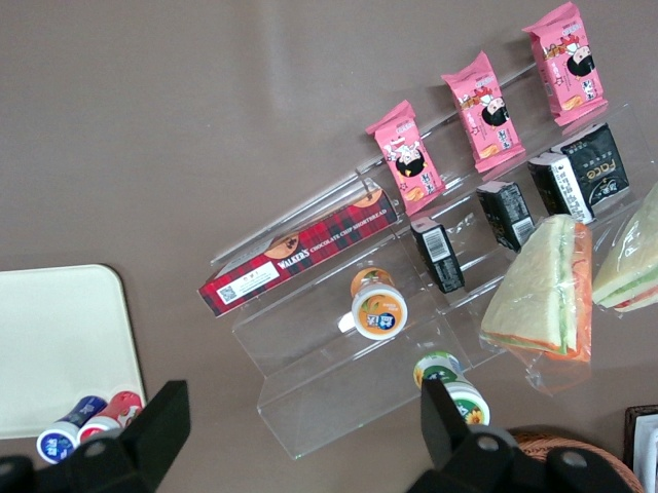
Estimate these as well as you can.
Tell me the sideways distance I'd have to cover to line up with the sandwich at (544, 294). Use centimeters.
18.7 cm to the right or so.
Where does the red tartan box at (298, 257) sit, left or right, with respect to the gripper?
It's left for the red tartan box at (298, 257).
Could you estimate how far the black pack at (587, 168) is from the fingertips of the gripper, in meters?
roughly 0.394 m
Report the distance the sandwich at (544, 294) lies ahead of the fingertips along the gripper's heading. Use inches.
7.1 in in the pointing direction.
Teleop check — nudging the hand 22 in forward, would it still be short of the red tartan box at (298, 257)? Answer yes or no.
no
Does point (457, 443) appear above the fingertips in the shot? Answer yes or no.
No.
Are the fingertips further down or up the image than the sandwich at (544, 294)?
The fingertips are further down in the image.
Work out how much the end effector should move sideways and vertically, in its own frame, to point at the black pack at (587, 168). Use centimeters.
Move the gripper 27.1 cm to the right and 10.1 cm up.
